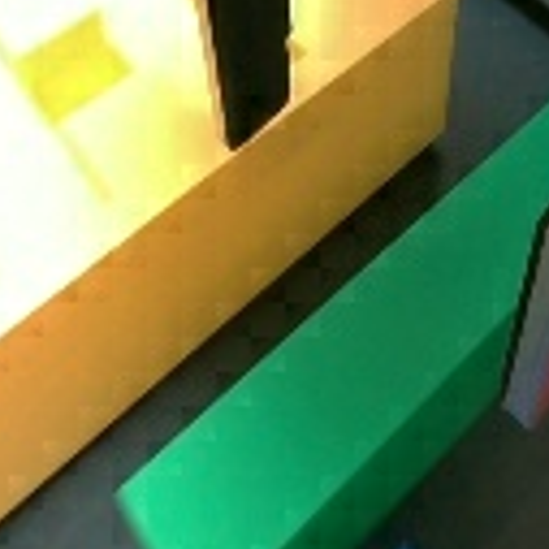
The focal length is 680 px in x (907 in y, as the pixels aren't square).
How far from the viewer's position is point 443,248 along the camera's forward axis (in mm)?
203

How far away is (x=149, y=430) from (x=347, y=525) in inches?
2.97

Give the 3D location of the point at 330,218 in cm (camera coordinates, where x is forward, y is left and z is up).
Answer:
(25.2, -2.1, 1.5)

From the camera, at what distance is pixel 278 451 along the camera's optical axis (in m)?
0.174

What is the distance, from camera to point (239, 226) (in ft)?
0.724

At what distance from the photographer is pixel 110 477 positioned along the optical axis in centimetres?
21.6

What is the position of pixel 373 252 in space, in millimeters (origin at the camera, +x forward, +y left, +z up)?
(253, -37, 6)

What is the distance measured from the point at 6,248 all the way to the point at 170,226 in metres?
0.050

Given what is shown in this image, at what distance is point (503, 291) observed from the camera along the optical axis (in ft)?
0.632

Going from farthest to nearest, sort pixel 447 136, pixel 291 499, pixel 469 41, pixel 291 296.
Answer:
pixel 469 41
pixel 447 136
pixel 291 296
pixel 291 499

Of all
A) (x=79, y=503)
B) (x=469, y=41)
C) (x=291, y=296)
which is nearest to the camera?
(x=79, y=503)

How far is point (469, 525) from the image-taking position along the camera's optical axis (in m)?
0.195

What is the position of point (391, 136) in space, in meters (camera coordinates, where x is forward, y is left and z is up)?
(0.254, -0.044, 0.038)

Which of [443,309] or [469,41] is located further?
[469,41]

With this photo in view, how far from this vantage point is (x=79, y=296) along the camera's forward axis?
0.191 metres

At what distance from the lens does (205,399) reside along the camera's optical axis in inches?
8.94

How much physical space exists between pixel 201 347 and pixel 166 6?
9.7cm

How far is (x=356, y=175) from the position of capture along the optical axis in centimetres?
25.0

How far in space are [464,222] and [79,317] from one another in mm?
116

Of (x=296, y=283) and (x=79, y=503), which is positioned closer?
(x=79, y=503)

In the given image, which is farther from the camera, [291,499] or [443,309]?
[443,309]

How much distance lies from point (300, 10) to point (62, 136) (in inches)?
3.35
